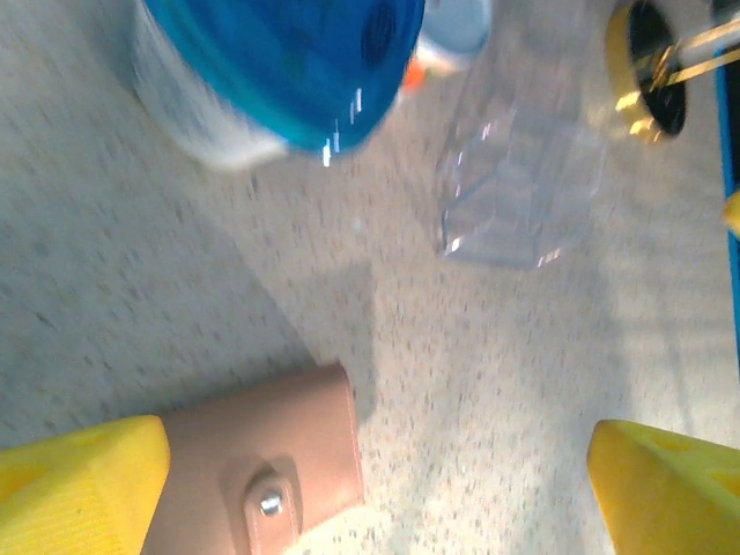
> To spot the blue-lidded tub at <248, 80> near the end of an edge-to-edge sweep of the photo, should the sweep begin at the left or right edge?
right
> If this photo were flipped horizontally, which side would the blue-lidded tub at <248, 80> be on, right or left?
right
